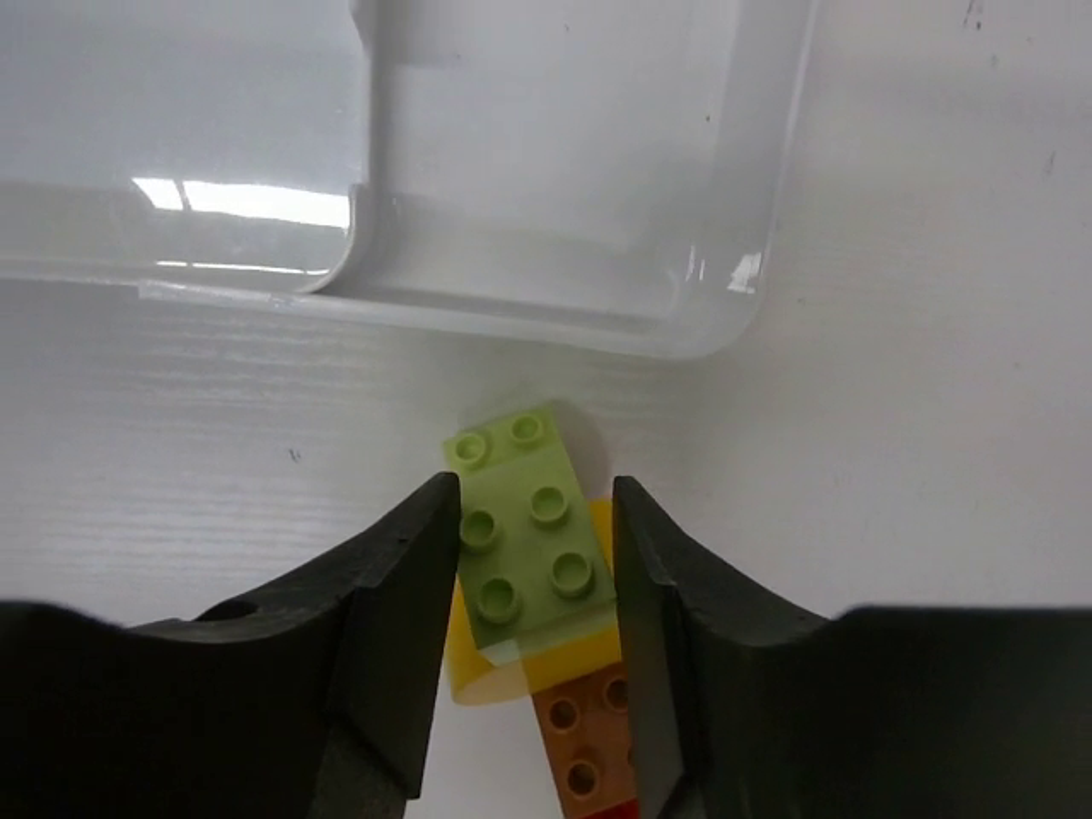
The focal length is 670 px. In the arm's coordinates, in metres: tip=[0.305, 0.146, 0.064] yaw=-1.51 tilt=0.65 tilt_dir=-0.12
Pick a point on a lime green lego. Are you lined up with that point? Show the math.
Lime green lego: at (536, 580)
Going straight down, the gripper lands at: (530, 474)
Gap right in the image ≈ -0.001 m
Gap up in the image ≈ -0.017 m
Image right, in the arm's axes = (cos(yaw), sin(yaw)) = (cos(-1.51), sin(-1.51)) = (0.061, -0.998)
Image up, in the arm's axes = (-sin(yaw), cos(yaw)) = (0.998, 0.061)
Move = gap right × image right + gap up × image up = -0.001 × (0.061, -0.998) + (-0.017) × (0.998, 0.061) = (-0.017, 0.000) m
Goal = tip + move = (0.305, 0.146) + (-0.017, 0.000) = (0.288, 0.146) m
Distance to move = √((-0.017)² + 0.000²) = 0.017 m
Lined up (within 0.02 m)? 0.017 < 0.02, so yes
